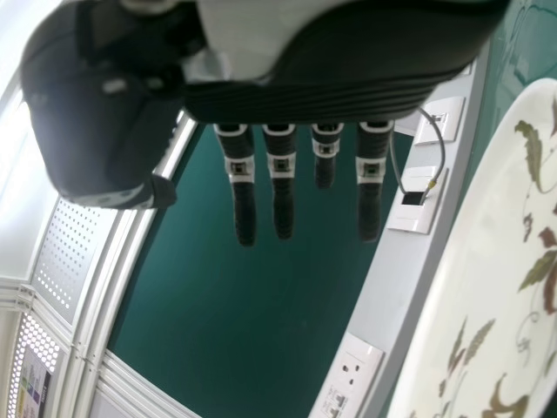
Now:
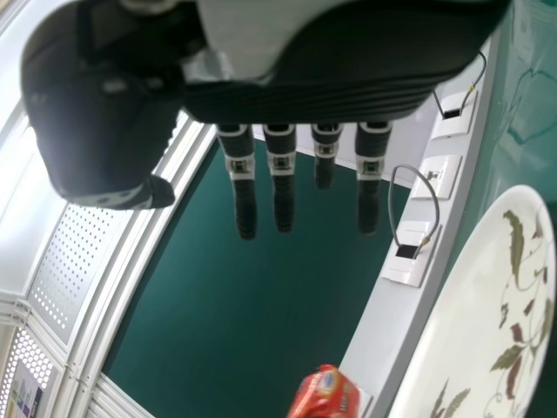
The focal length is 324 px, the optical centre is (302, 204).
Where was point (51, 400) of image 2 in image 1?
[60, 381]
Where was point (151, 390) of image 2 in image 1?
[158, 363]
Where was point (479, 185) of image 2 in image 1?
[485, 124]
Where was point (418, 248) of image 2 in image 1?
[424, 193]
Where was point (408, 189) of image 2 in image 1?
[411, 137]
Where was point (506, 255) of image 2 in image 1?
[522, 167]
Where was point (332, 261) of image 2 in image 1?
[335, 216]
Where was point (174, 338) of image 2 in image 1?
[177, 307]
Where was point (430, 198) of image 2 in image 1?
[434, 142]
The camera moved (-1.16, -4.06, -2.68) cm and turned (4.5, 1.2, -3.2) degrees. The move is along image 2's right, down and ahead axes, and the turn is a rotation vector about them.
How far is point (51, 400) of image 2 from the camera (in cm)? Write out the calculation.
In image 1: (60, 381)
Lens distortion: too large to triangulate
Estimated depth ≈ 65.0 cm
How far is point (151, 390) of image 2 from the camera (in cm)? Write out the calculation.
In image 1: (158, 363)
Lens distortion: too large to triangulate
Estimated depth ≈ 62.5 cm
